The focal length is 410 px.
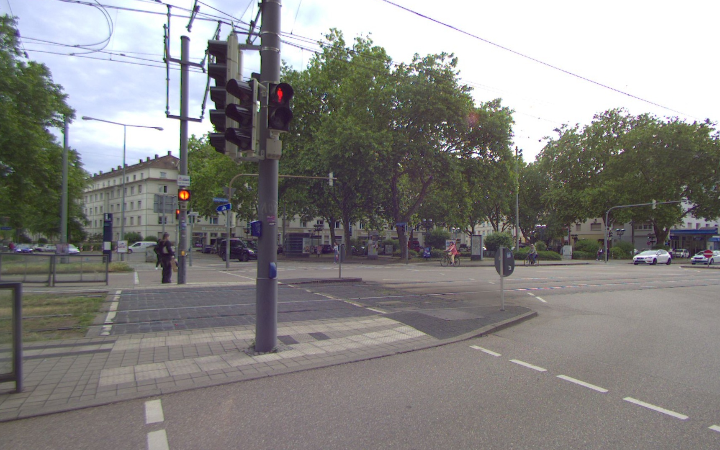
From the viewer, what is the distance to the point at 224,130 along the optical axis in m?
4.98

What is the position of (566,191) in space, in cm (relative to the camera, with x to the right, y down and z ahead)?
(3598, -558, 7070)

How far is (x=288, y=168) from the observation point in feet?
132

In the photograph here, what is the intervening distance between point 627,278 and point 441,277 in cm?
757

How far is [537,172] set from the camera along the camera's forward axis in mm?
73971

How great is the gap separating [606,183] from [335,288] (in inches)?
2531

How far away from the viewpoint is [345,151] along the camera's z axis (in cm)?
3138

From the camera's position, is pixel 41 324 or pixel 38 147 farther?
pixel 38 147

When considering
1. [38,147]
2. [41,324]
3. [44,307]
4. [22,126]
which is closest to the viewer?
[41,324]

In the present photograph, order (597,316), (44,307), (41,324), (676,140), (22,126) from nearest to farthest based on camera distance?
(41,324) < (597,316) < (44,307) < (22,126) < (676,140)

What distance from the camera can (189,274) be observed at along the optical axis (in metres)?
19.3

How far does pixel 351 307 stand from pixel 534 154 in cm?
7151

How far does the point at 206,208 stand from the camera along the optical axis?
56.8 metres

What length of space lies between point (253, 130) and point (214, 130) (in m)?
0.51

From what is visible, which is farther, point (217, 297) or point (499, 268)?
point (217, 297)

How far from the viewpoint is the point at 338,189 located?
172ft

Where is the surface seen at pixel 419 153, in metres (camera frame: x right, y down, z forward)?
(4.79, -5.52, 33.19)

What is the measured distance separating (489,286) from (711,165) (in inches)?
2305

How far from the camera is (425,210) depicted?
226 ft

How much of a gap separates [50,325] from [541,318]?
8.91m

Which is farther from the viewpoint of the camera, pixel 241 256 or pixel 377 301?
pixel 241 256

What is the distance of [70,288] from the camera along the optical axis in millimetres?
12885

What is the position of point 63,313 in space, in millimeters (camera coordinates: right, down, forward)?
(-5836, 1677, 8258)
